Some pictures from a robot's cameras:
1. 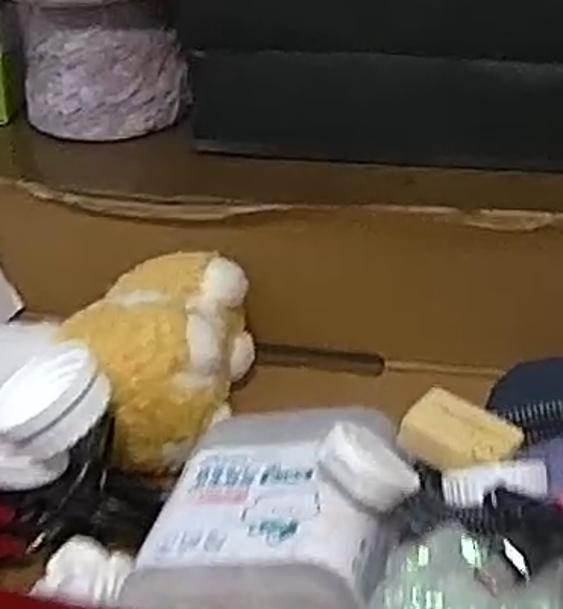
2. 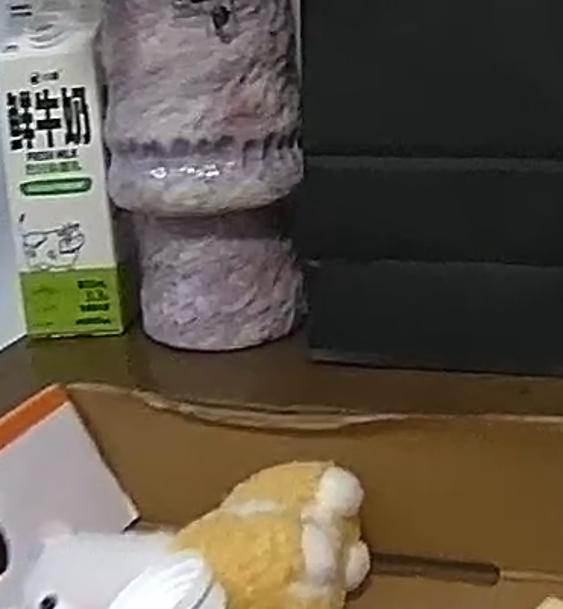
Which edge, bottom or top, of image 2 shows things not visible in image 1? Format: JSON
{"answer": "top"}
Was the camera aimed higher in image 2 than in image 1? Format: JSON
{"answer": "yes"}
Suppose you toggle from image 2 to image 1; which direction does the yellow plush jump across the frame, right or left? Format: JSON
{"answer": "left"}
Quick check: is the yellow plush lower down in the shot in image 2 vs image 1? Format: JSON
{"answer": "yes"}
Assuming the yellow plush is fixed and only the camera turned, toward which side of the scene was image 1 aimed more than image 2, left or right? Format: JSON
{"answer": "right"}
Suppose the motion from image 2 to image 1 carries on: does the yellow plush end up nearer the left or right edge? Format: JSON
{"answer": "left"}
